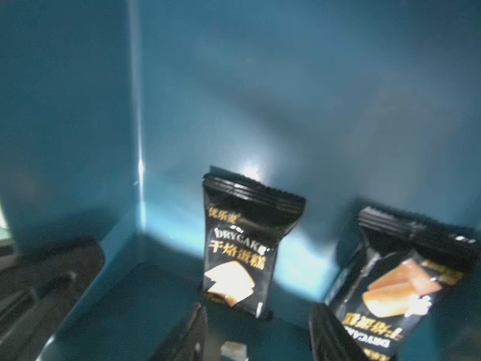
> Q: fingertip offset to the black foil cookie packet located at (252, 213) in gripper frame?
Left 9 mm, up 29 mm, forward 27 mm.
